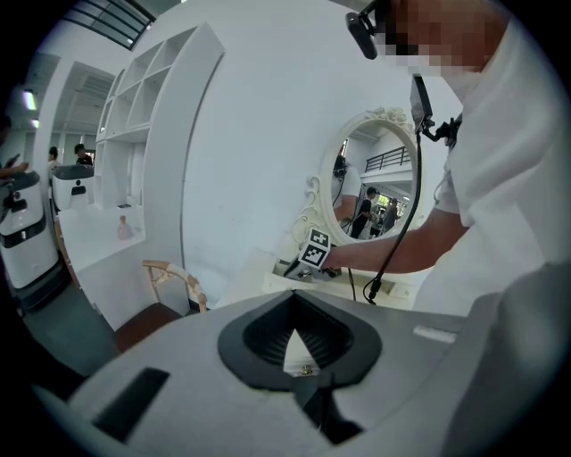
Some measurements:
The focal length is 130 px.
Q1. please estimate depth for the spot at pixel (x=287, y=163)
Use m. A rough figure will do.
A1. 0.59 m.

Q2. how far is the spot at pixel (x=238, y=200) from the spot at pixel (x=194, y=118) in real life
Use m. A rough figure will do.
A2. Close to 0.60 m.

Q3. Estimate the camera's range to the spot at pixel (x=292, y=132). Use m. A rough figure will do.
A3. Approximately 0.55 m.

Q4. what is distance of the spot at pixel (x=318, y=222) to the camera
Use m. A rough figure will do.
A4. Approximately 0.60 m.

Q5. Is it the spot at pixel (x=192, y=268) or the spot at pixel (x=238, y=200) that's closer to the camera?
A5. The spot at pixel (x=238, y=200) sits closer.

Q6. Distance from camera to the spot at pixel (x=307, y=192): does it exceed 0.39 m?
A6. Yes

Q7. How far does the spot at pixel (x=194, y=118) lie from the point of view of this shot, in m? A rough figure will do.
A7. I'd estimate 0.57 m.

